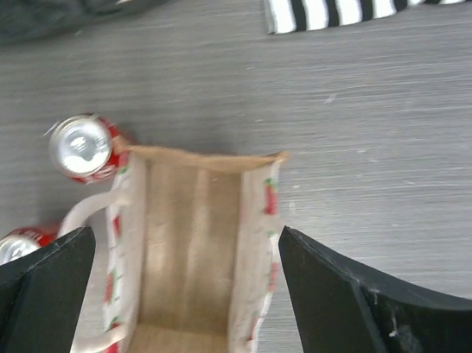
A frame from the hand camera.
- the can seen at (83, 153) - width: 5.9 centimetres
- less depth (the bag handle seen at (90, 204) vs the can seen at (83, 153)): the bag handle
